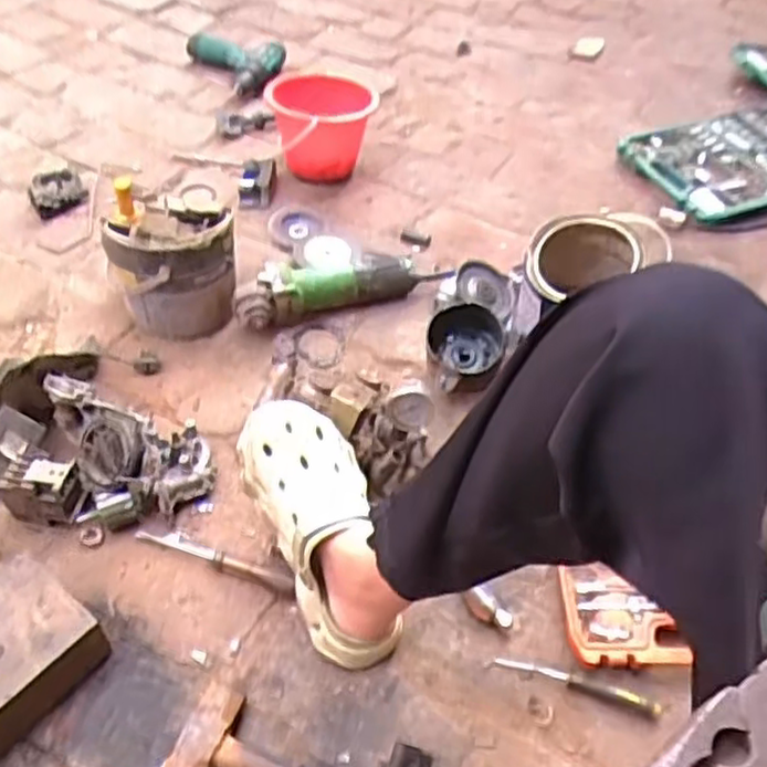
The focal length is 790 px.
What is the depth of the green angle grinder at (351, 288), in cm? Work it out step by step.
Edge pixels: (236, 314), (454, 270)
Actual span ~ 30.1 cm
Span in pixels = sqrt((454 - 236)**2 + (314 - 270)**2) = 222 px
Depth = focal length * actual span / span in pixels = 790 * 30.1 / 222 = 107.1 cm
